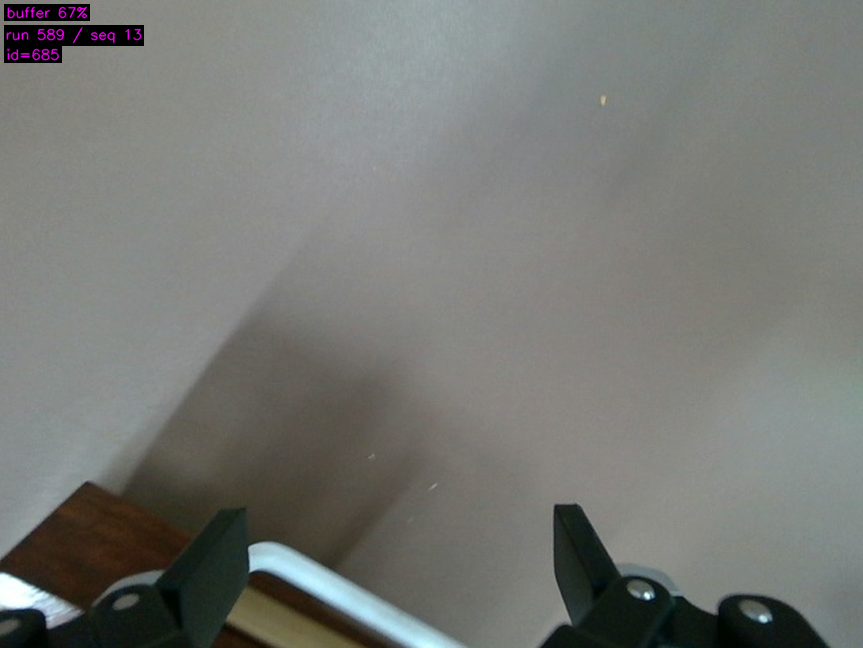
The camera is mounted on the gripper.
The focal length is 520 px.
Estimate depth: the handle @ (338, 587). Looks like 256 millimeters.
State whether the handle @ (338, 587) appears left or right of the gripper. Going by the photo, left.
